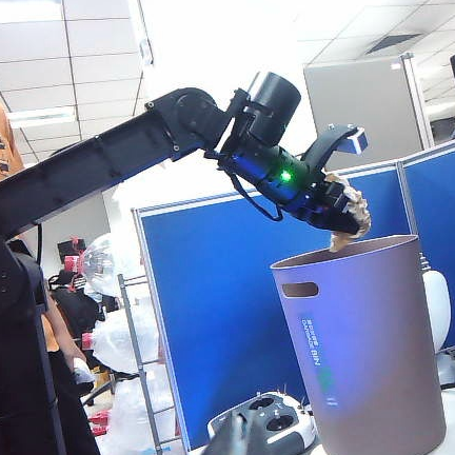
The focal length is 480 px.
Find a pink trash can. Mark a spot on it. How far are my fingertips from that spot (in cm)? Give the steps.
Where the fingertips would meet: pixel (241, 417), depth ≈ 9.6 cm
Pink trash can: pixel (361, 349), depth ≈ 55.5 cm
Ahead = object depth - fingertip depth = 55.5 - 9.6 = 45.9 cm
Right of the fingertips ≈ 9.6 cm
Down from the fingertips ≈ 9.9 cm
Straight-line distance = sqrt(ahead^2 + right^2 + down^2) = sqrt(45.9^2 + 9.6^2 + 9.9^2) = 47.9 cm
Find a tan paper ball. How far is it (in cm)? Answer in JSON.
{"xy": [364, 221], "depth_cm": 60.5}
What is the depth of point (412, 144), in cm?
238.1
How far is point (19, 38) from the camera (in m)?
3.17
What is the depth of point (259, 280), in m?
0.93
